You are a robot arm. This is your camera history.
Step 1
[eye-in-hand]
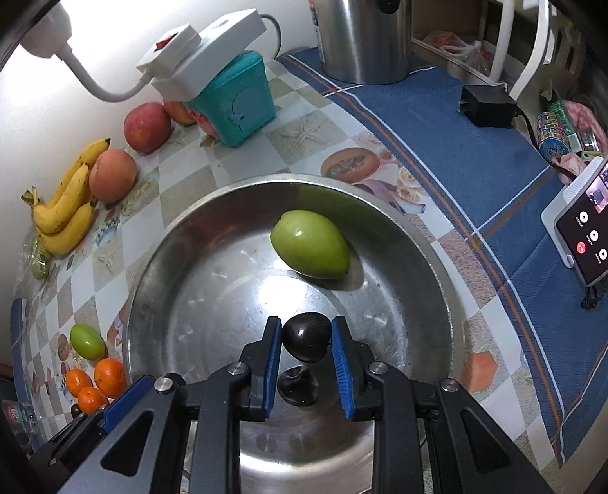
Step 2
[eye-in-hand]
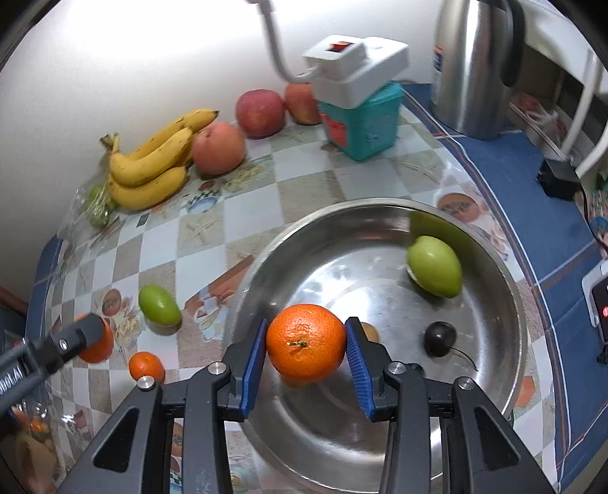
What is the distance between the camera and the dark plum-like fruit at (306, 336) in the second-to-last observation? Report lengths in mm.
Around 113 mm
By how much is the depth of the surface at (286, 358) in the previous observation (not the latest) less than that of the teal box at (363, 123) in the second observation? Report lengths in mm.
66 mm
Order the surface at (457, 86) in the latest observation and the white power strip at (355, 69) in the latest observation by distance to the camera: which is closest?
The white power strip at (355, 69) in the latest observation
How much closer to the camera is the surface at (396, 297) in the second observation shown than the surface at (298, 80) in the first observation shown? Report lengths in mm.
85 mm
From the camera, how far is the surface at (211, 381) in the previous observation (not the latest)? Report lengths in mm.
Around 67 mm
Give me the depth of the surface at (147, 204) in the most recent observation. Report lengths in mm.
Around 298 mm
